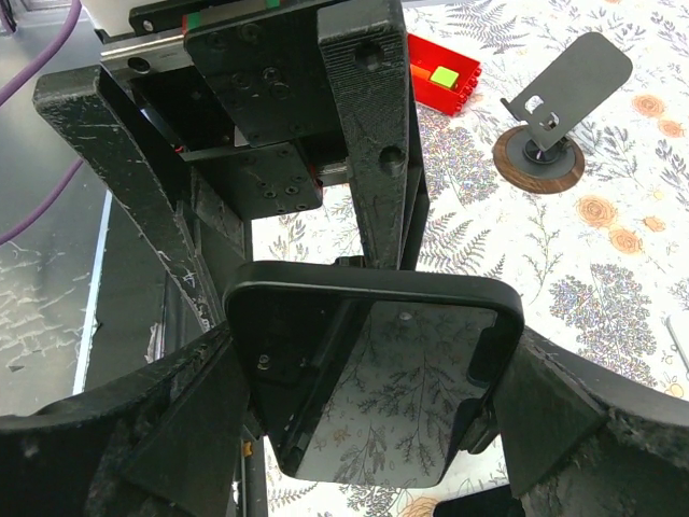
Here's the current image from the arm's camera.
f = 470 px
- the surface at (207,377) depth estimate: 10 cm
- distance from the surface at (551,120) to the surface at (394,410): 38 cm
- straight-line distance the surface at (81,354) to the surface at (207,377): 35 cm
